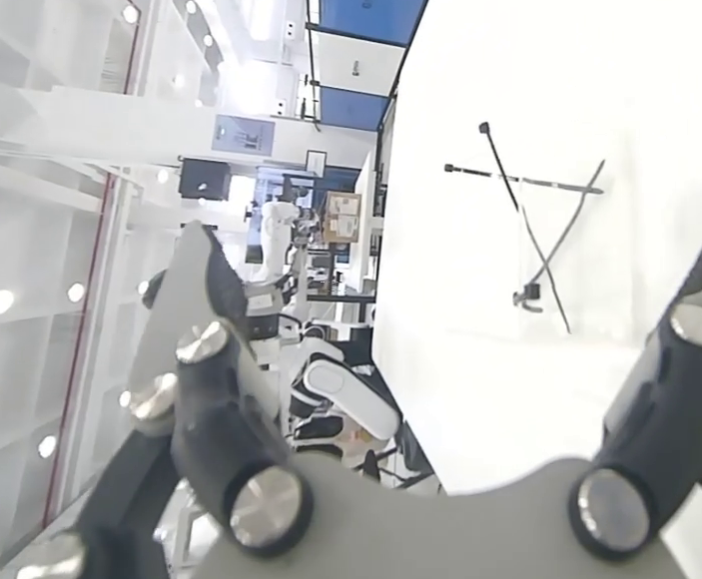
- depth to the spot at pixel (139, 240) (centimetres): 784.3
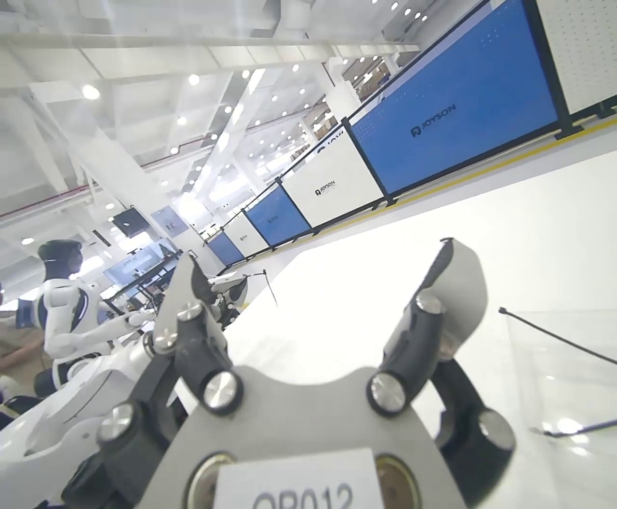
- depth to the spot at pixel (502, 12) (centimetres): 146.0
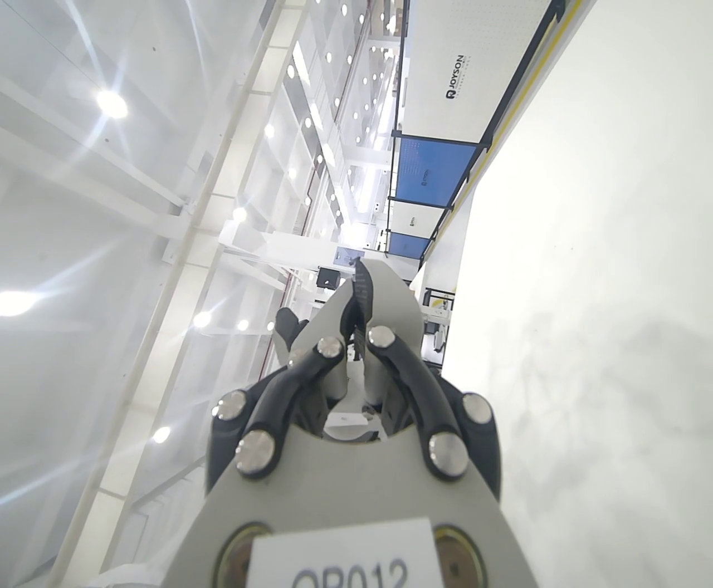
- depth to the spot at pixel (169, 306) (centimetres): 564.3
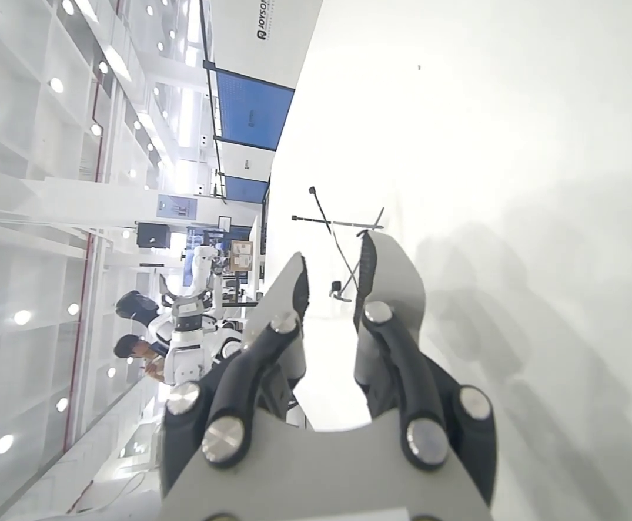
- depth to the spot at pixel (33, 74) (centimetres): 445.7
